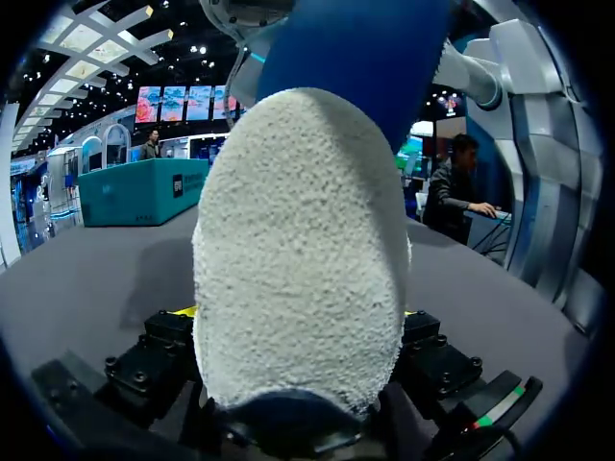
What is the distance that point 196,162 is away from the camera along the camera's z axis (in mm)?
534

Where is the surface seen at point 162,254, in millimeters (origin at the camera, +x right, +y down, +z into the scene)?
(-194, 35, 237)

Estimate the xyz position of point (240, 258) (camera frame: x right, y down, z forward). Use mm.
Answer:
(-15, 7, 48)

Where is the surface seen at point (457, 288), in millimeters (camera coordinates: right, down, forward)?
(183, 69, 178)

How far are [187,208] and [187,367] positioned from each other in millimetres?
538

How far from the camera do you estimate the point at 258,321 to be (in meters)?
0.044

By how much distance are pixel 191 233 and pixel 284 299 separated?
33.9cm

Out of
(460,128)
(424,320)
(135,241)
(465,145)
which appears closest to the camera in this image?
(424,320)

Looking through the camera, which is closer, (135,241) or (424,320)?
(424,320)

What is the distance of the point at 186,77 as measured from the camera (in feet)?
11.725

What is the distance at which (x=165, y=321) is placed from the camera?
0.061 m

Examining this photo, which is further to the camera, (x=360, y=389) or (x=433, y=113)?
(x=433, y=113)

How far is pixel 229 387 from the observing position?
0.135 feet

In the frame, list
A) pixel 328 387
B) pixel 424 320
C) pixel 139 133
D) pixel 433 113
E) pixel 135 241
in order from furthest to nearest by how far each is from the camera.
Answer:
pixel 139 133, pixel 433 113, pixel 135 241, pixel 424 320, pixel 328 387

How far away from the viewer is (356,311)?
0.046 metres

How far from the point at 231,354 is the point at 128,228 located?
460 millimetres

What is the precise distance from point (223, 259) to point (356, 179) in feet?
0.133

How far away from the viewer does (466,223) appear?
3.108 feet

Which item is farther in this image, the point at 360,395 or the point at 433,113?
the point at 433,113

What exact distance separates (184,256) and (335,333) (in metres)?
0.255

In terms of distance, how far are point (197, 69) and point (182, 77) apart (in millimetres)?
458

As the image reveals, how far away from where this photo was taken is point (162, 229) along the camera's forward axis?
33.8 cm

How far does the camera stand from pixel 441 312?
0.145 m
